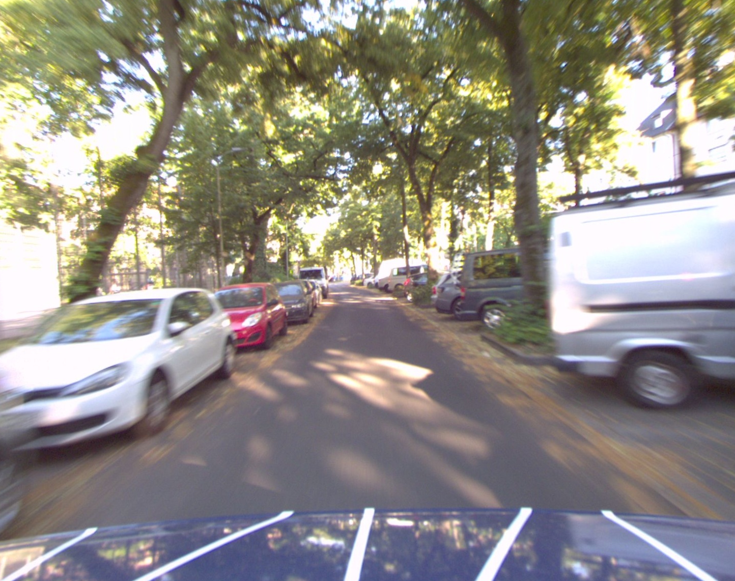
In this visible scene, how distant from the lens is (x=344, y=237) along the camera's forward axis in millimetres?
60267

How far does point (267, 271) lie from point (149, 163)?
27702 mm

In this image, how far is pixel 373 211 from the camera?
5014 cm

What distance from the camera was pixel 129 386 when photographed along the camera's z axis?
4457 millimetres

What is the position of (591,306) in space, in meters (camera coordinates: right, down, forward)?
(2.28, 0.16, 4.70)

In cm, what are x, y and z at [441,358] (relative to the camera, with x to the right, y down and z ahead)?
(139, 127, 884)

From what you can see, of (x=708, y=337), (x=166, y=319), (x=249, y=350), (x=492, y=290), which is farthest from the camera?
(x=492, y=290)

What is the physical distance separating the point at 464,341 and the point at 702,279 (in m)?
6.44

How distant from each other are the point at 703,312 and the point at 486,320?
21.2 feet

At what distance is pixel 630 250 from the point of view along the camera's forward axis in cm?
456

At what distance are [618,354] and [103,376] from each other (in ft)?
16.4

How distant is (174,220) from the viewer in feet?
69.9

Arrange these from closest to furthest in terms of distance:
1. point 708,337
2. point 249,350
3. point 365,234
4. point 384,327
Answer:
1. point 708,337
2. point 249,350
3. point 384,327
4. point 365,234

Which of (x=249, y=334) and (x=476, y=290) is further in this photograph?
(x=476, y=290)

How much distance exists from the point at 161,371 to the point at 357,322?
35.7ft

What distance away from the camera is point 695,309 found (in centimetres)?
430

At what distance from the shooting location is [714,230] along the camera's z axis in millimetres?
4234

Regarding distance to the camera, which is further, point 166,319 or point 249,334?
point 249,334

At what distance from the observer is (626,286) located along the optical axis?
4.57 meters

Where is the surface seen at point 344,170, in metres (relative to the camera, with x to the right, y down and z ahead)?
(-1.40, -7.39, 28.34)

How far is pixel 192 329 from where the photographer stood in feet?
20.5

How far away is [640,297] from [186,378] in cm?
509

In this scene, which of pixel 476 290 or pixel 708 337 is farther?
pixel 476 290
